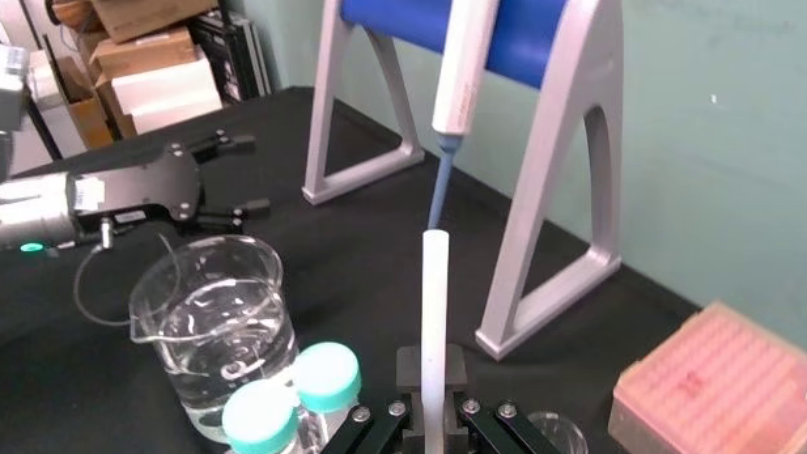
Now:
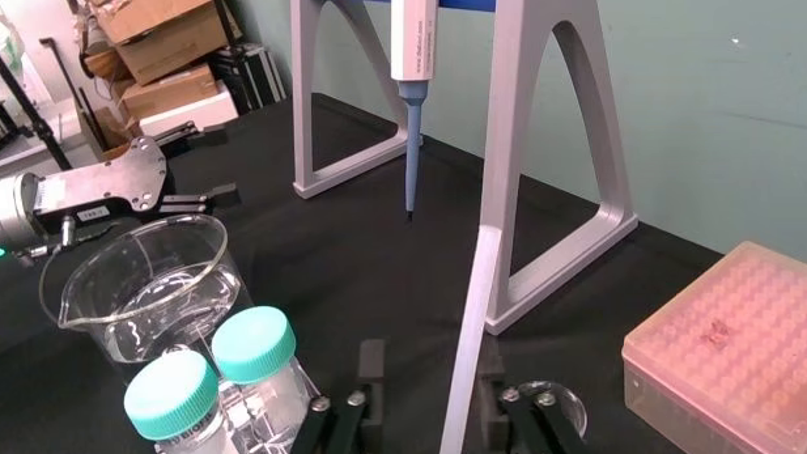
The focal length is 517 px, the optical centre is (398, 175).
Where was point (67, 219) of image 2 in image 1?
[105, 220]
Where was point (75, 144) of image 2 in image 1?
[52, 104]
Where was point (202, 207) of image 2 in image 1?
[237, 220]
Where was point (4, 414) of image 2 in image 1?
[35, 398]
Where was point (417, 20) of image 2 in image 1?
[466, 83]
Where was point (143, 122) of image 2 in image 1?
[115, 82]
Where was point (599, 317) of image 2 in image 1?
[586, 350]
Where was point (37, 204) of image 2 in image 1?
[77, 204]
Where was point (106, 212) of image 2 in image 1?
[143, 216]
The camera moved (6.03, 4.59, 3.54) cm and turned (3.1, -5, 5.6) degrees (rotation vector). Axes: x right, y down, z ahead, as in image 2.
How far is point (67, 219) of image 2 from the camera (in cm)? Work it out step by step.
In image 1: (105, 220)
Lens distortion: small
With the camera's turn undone = (105, 220) rotated by (-3.1, 5, -5.6) degrees = (167, 271)
Disparity in x = 167 - 67 = 100 px
Pixels from centre = 167 - 398 = -231 px
Depth = (focal length · move right - pixels from centre · move ahead) / disparity = (517 · 6.03 - (-231) · 3.54) / 100 = (3117.51 - (-817.74)) / 100 = 3935.25 / 100 = 39.4 cm
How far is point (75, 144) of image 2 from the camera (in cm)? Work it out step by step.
In image 1: (52, 104)
Lens distortion: small
With the camera's turn undone = (52, 104) rotated by (-3.1, 5, -5.6) degrees = (111, 165)
Disparity in x = 111 - 75 = 36 px
Pixels from centre = 111 - 398 = -287 px
Depth = (focal length · move right - pixels from centre · move ahead) / disparity = (517 · 6.03 - (-287) · 3.54) / 36 = (3117.51 - (-1015.98)) / 36 = 4133.49 / 36 = 114.8 cm
